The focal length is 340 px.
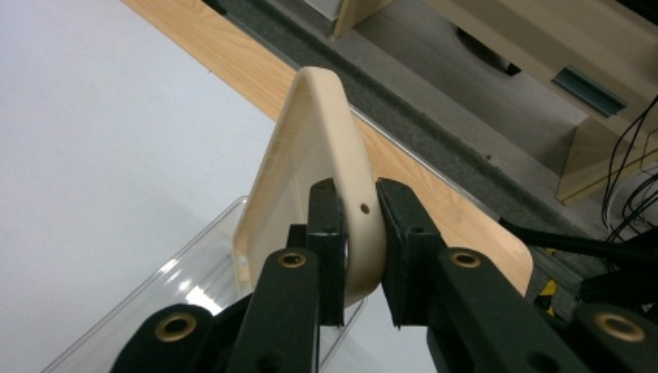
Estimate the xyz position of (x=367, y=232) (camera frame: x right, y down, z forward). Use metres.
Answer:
(0.010, 0.012, 0.088)

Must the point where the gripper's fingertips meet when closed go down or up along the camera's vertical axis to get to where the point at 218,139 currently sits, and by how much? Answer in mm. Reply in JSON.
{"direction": "up", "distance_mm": 50}

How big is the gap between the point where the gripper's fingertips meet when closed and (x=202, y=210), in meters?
0.196

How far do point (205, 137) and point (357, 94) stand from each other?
113.0cm

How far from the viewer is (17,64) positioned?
0.296 metres

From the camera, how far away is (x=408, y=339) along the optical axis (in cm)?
26.5

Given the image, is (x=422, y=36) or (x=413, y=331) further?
(x=422, y=36)

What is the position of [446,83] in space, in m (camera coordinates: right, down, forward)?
(0.547, -0.475, 1.558)

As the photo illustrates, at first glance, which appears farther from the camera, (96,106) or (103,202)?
(96,106)

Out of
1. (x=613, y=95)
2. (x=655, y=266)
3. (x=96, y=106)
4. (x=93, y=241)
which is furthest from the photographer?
(x=613, y=95)

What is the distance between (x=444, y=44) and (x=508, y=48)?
25.69 inches

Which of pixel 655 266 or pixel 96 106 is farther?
pixel 655 266

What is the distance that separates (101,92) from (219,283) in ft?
0.687

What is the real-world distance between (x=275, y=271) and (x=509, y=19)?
4.249ft

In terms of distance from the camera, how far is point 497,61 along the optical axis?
1.785m

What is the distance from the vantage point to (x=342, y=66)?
1429 millimetres

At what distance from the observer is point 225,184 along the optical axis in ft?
0.955

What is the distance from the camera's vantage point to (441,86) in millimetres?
1534

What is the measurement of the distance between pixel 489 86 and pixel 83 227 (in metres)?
1.775

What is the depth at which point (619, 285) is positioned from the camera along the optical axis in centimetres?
98.4

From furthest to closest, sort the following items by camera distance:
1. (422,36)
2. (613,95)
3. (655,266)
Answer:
(422,36) > (613,95) > (655,266)

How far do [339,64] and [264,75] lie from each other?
1103mm

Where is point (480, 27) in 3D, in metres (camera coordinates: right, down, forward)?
(0.519, -0.541, 1.143)

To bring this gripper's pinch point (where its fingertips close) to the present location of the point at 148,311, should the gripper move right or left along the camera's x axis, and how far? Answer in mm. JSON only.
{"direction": "left", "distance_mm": 130}

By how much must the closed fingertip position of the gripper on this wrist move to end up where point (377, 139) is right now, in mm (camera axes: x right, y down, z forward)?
(50, -61, 284)

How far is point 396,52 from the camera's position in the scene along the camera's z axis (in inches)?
62.18

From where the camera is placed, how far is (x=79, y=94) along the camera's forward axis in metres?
0.298
